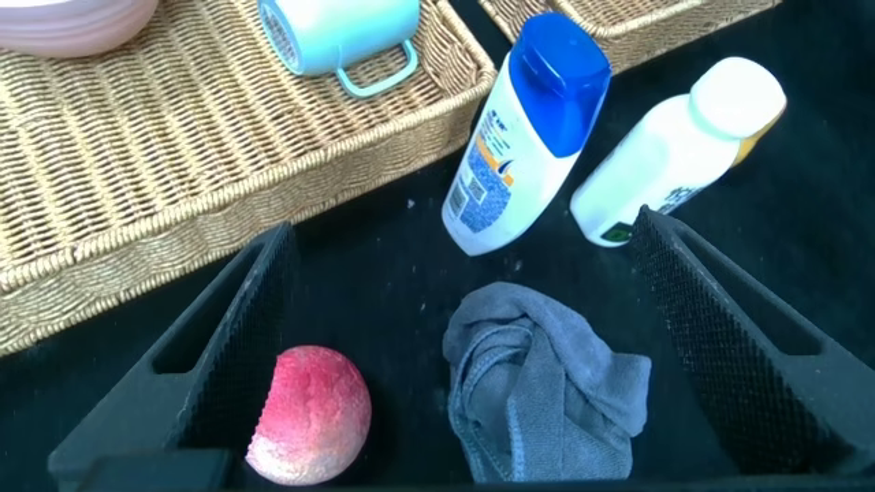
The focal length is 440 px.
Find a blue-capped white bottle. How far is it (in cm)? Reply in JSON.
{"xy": [544, 100], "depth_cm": 19.0}
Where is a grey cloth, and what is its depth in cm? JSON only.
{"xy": [548, 394], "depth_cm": 22.4}
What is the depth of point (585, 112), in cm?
19.1
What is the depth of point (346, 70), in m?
0.36
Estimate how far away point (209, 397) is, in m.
0.07
